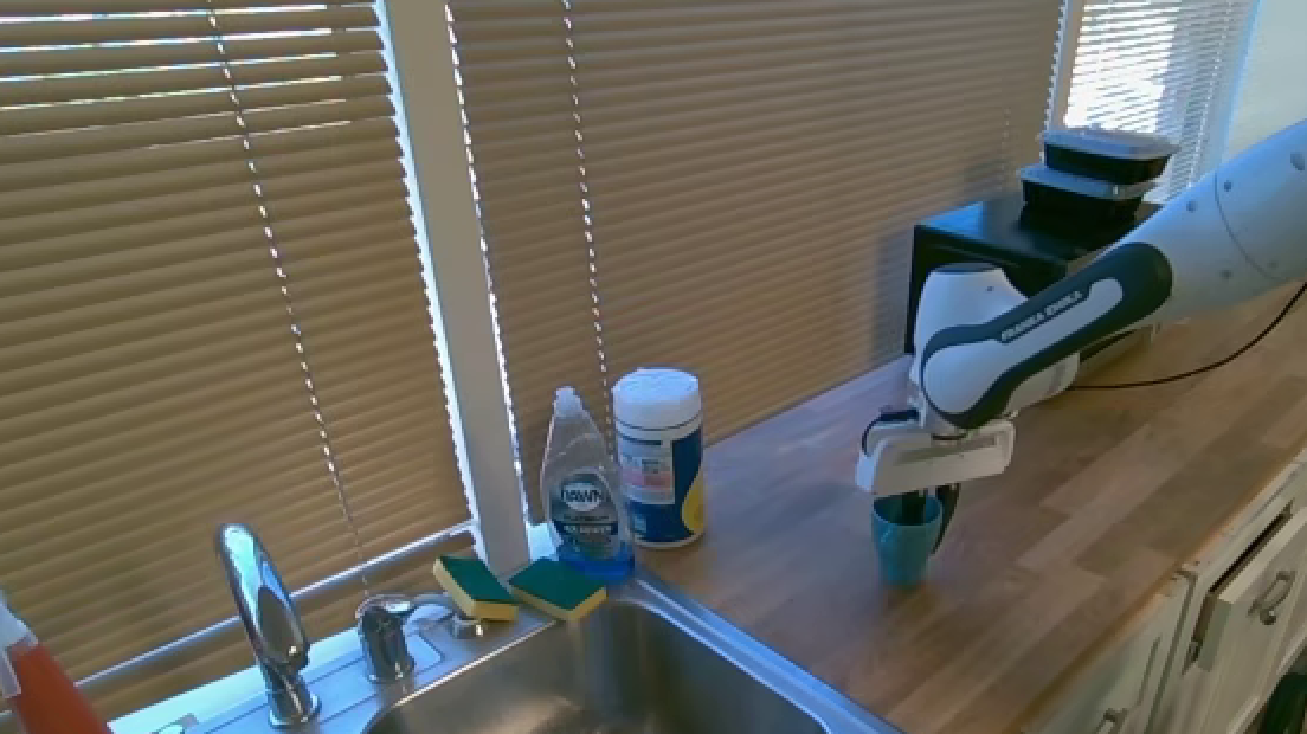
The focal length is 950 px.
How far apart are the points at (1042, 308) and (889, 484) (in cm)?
29.9
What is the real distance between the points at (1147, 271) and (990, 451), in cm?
37.0
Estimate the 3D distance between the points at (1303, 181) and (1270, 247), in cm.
5.1
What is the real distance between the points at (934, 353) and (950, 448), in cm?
20.4
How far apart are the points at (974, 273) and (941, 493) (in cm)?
27.6
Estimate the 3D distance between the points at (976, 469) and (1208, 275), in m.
0.396
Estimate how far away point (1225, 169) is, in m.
0.745
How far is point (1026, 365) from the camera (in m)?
0.845
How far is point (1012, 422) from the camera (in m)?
1.090
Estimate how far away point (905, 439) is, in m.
1.044
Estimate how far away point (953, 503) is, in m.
1.128
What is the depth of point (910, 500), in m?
1.101
